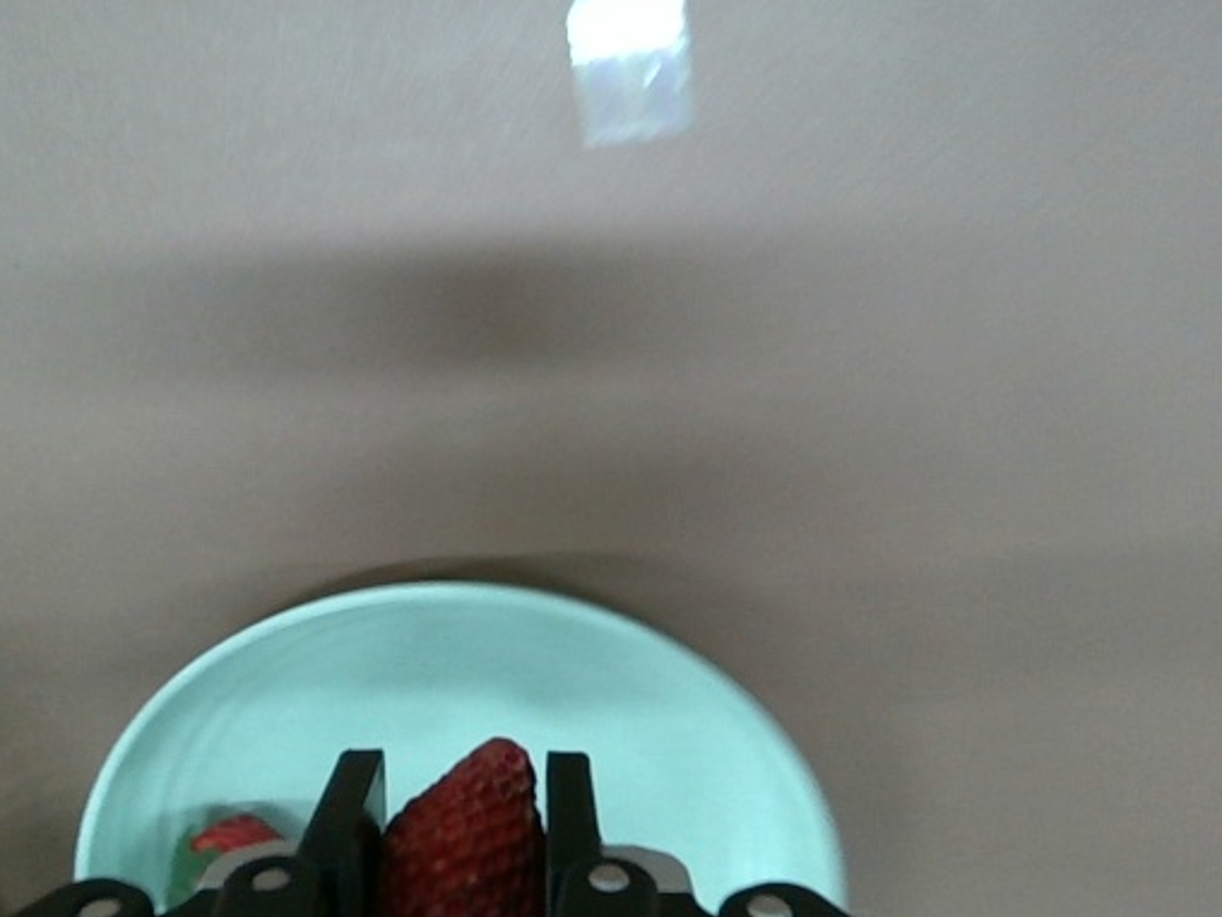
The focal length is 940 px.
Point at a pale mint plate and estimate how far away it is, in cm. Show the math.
Position in the image: (419, 672)
Endpoints: (120, 743), (795, 749)
Apparent size = √((795 - 120)² + (749 - 743)²) = 675 px
Physical size ≈ 16.5 cm
Distance = focal length × physical size / apparent size = 940 × 16.5 / 675 = 23.0 cm
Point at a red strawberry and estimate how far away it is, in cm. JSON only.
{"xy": [460, 870], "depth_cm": 14.1}
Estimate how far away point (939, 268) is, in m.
0.215
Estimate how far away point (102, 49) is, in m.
0.205
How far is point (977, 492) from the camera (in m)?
0.231
